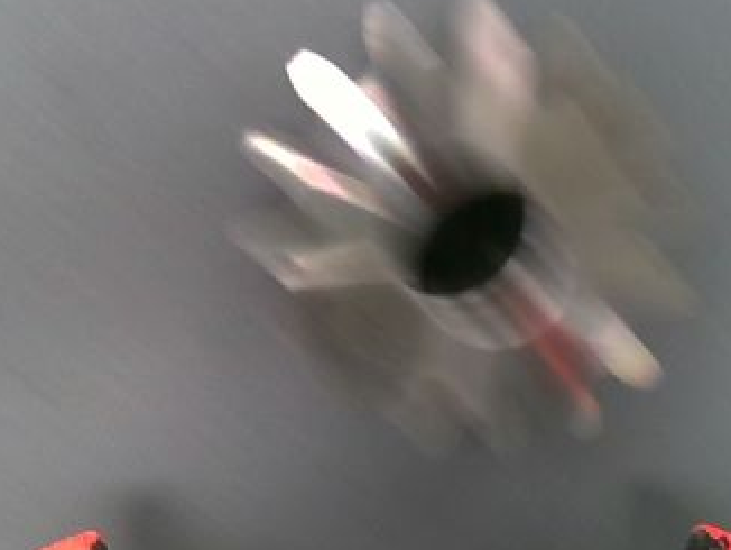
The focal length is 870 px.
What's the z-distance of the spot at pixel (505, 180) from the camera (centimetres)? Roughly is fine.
11 centimetres.
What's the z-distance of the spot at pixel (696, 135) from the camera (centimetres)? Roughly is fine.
11 centimetres.
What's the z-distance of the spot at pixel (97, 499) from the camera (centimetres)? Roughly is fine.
11 centimetres.
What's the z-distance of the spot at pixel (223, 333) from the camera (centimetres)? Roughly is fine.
11 centimetres.
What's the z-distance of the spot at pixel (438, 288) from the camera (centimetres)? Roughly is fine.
11 centimetres.
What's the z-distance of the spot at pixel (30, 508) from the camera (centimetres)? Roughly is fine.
11 centimetres.
